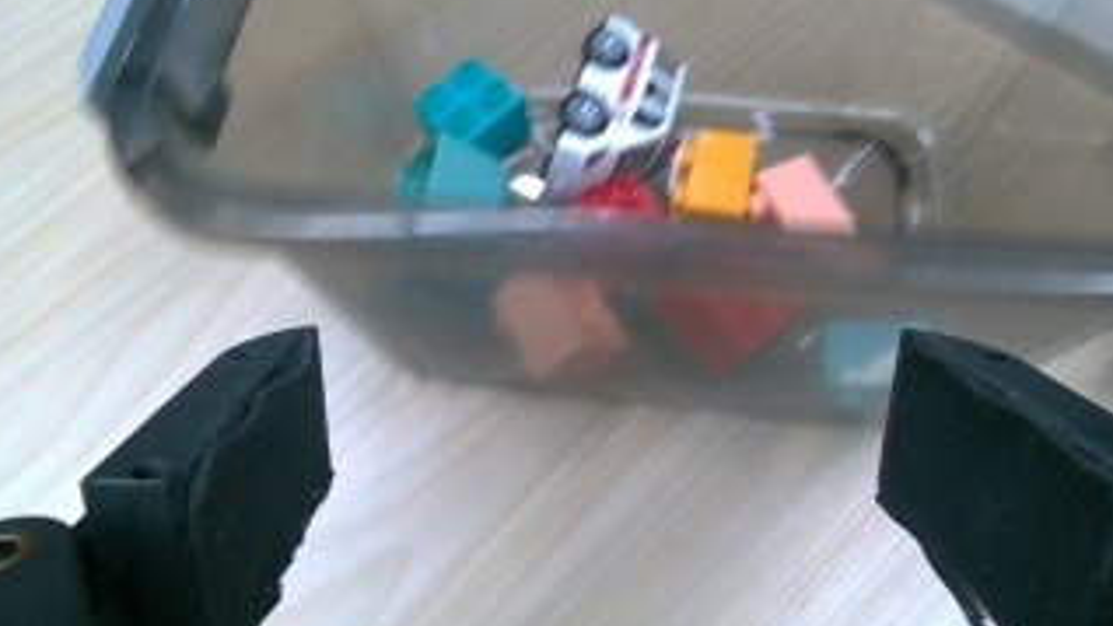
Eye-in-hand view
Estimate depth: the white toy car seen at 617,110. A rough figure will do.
Around 25cm
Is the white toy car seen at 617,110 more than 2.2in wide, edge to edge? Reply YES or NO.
NO
